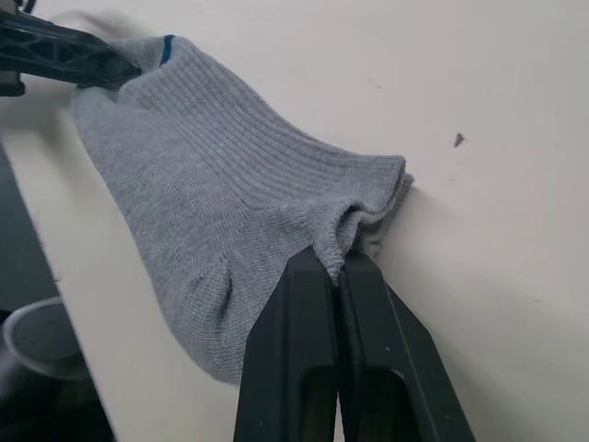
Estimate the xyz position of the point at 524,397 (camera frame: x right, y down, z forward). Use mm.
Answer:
(62, 48, 94)

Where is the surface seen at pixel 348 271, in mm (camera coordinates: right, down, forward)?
(11, 11, 75)

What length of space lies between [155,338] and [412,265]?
90 millimetres

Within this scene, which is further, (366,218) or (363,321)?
(366,218)

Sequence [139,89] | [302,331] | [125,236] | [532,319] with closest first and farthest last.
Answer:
[302,331]
[532,319]
[125,236]
[139,89]

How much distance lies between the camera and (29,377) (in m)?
0.28

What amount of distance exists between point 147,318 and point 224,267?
39 mm

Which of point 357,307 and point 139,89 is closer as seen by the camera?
point 357,307

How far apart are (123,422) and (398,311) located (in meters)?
0.10

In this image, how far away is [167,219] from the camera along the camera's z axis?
13.8 cm

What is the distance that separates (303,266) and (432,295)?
54mm

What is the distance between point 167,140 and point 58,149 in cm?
8.6

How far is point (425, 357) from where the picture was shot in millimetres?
60

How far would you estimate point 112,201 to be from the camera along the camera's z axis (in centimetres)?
16.6

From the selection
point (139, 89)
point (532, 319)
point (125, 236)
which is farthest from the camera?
point (139, 89)

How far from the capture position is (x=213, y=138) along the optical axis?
0.16 metres

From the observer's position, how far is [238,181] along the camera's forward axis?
0.14 meters

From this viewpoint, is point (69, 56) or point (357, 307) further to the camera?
point (69, 56)

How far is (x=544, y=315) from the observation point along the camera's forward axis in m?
0.10

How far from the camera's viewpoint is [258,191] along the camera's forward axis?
0.430ft

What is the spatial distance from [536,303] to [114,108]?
0.20 meters

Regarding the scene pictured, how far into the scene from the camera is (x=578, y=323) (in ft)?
0.33

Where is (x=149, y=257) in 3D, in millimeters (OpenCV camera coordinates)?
(-55, 15, 137)
